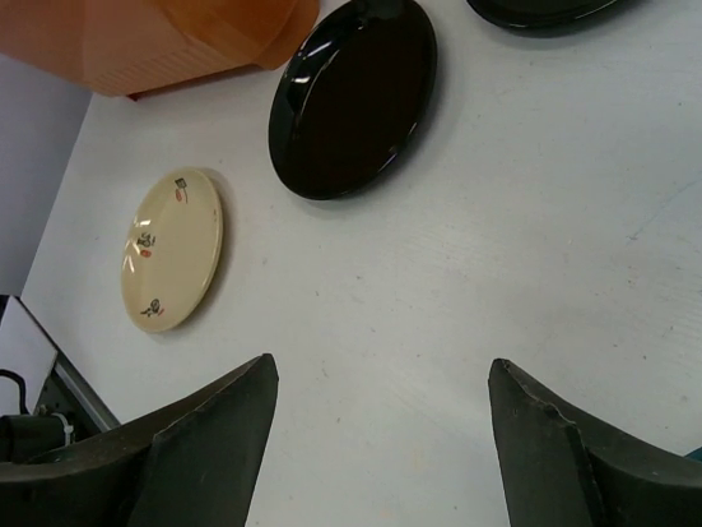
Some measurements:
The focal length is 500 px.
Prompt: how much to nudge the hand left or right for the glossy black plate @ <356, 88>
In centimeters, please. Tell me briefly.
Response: Close to 2.9 centimetres left.

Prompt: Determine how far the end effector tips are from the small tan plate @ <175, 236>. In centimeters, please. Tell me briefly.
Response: That's about 38.8 centimetres.

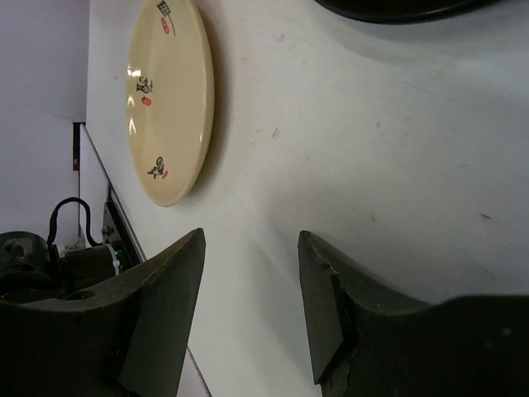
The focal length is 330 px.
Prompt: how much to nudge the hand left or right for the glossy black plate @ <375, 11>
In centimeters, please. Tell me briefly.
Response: Close to 3.9 centimetres right.

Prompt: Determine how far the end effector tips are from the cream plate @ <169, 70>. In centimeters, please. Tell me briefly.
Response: That's about 16.4 centimetres.

